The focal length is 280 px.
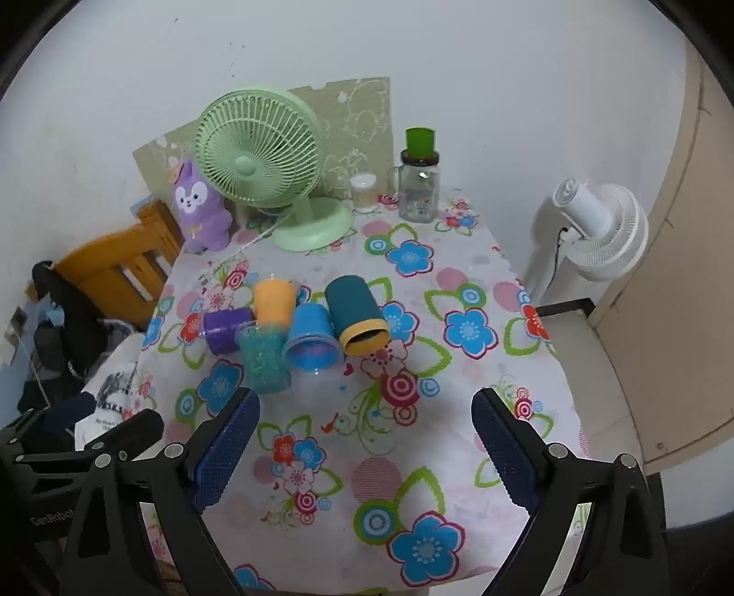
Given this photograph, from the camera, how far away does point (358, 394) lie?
0.35 m

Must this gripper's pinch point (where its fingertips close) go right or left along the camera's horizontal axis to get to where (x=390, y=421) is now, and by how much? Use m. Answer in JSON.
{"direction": "right", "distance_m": 0.030}

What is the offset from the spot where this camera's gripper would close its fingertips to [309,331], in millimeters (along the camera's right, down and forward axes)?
(-67, -15, 205)

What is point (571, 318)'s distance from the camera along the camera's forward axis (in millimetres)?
1193

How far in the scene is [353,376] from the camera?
367 millimetres

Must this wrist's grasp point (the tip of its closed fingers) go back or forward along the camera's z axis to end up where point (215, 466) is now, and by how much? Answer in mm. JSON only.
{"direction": "back", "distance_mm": 57}

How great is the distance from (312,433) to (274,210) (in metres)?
0.51

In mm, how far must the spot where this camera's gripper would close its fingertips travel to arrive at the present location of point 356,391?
233

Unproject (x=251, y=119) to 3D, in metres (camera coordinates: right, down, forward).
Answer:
(-0.147, -0.250, 0.280)

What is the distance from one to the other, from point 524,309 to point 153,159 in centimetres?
82.9

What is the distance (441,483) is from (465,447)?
0.174ft

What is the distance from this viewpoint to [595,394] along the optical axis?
949 mm

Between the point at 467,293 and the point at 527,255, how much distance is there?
60.3 centimetres

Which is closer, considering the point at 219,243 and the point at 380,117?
the point at 380,117

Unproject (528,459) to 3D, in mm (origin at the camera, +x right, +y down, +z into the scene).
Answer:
(49, 44, 66)

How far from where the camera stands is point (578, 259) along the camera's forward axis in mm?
581

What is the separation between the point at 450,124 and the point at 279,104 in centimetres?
40.4

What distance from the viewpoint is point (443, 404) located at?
33.0 centimetres

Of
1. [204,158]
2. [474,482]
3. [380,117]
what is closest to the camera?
[474,482]

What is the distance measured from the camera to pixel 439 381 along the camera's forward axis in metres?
0.35

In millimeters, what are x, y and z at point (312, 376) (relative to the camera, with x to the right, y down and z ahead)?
(-71, 85, 373)

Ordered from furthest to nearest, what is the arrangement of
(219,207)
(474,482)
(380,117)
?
(219,207) → (380,117) → (474,482)

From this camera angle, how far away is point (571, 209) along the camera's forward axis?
508mm

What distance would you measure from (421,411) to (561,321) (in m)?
1.27

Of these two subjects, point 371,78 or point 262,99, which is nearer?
point 262,99

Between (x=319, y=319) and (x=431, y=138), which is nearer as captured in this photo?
(x=319, y=319)

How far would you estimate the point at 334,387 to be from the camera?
1.183 feet
